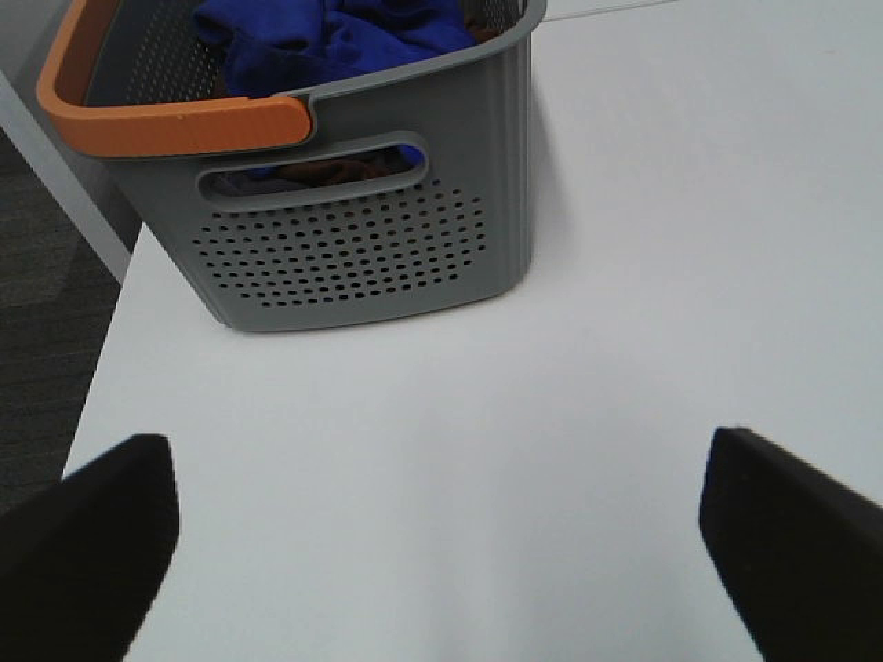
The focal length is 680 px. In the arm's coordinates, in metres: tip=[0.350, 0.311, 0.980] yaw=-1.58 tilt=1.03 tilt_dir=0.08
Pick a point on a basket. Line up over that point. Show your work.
Basket: at (359, 248)
Spot straight below the gripper: below the image
Offset right in the image ≈ -0.070 m
Offset up in the image ≈ 0.225 m
Image right, in the arm's axes = (cos(yaw), sin(yaw)) = (cos(-1.58), sin(-1.58)) = (-0.009, -1.000)
Image up, in the arm's axes = (-sin(yaw), cos(yaw)) = (1.000, -0.009)
Move = offset right × image right + offset up × image up = -0.070 × (-0.009, -1.000) + 0.225 × (1.000, -0.009) = (0.226, 0.068) m
Target = tip + move = (0.350, 0.311) + (0.226, 0.068) = (0.576, 0.379) m
Distance to move = √(0.226² + 0.068²) = 0.236 m
Lined up to begin with (within 0.02 m)? 0.236 ≥ 0.02, so no
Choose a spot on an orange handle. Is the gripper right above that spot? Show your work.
Orange handle: at (164, 120)
Spot straight below the gripper: below the image
Offset right in the image ≈ -0.137 m
Offset up in the image ≈ 0.211 m
Image right, in the arm's axes = (cos(yaw), sin(yaw)) = (cos(-1.58), sin(-1.58)) = (-0.009, -1.000)
Image up, in the arm's axes = (-sin(yaw), cos(yaw)) = (1.000, -0.009)
Move = offset right × image right + offset up × image up = -0.137 × (-0.009, -1.000) + 0.211 × (1.000, -0.009) = (0.212, 0.135) m
Target = tip + move = (0.350, 0.311) + (0.212, 0.135) = (0.562, 0.446) m
Distance to move = √(0.212² + 0.135²) = 0.251 m
Lined up (within 0.02 m)? 0.251 ≥ 0.02, so no
